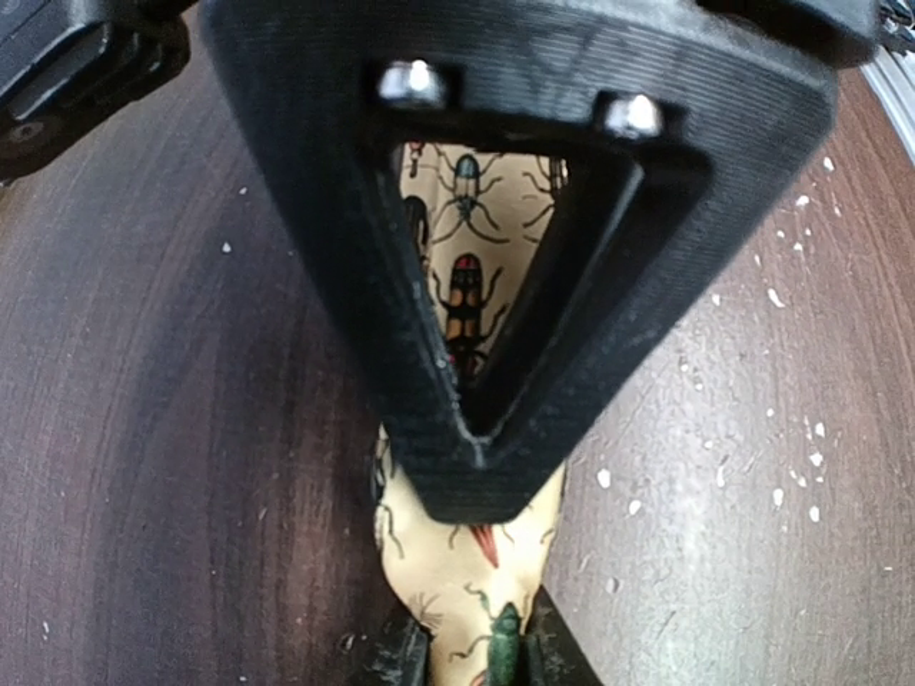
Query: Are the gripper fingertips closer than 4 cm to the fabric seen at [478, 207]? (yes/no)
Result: no
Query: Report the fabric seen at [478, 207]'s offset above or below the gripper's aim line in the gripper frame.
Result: up 7.3 cm
